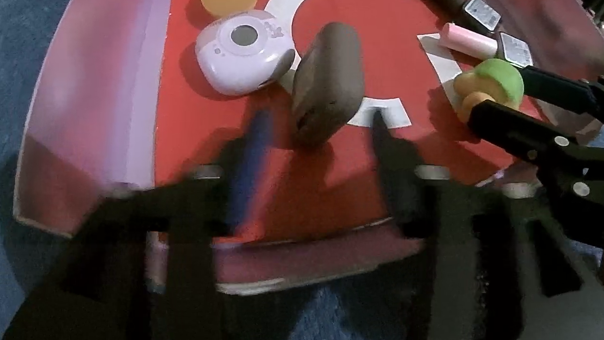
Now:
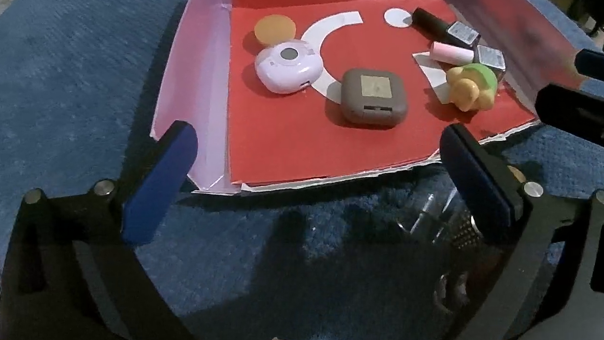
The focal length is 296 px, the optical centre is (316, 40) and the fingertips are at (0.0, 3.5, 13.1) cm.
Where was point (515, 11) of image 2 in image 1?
out of view
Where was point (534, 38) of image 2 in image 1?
[555, 26]
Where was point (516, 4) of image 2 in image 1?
out of view
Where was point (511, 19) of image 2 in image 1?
out of view
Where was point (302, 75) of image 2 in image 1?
[261, 68]
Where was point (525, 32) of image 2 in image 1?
[545, 18]
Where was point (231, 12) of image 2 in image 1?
out of view
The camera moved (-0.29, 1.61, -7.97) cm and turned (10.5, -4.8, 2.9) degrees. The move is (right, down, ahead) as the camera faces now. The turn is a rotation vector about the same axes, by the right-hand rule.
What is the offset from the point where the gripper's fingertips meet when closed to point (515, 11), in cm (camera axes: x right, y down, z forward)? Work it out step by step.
Same point in image 1: out of view, so can't triangulate
Estimated depth ≈ 26.5 cm
Right of the camera ≈ 21.4 cm
Down from the camera ≈ -3.2 cm
Offset = (right, down, depth) - fingertips = (21.4, -3.2, 26.5) - (0.0, 3.5, 13.1) = (21.4, -6.7, 13.4) cm
Between the fingers? no
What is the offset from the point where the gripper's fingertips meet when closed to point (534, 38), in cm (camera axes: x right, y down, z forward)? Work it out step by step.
Same point in image 1: (555, 26)
Lens distortion: too large to triangulate
Estimated depth ≈ 24.0 cm
Right of the camera ≈ 22.1 cm
Down from the camera ≈ -0.2 cm
Offset = (right, down, depth) - fingertips = (22.1, -0.2, 24.0) - (0.0, 3.5, 13.1) = (22.1, -3.7, 10.9) cm
Between the fingers? no
